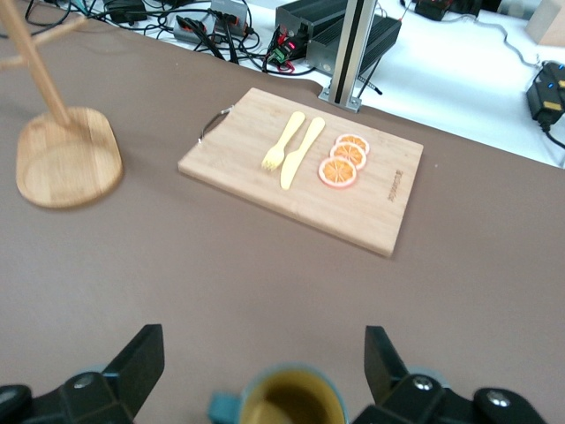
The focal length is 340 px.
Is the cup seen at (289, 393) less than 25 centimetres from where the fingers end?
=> Yes.
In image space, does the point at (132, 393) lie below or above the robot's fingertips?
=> Below.
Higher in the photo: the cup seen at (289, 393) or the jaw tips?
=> The jaw tips.
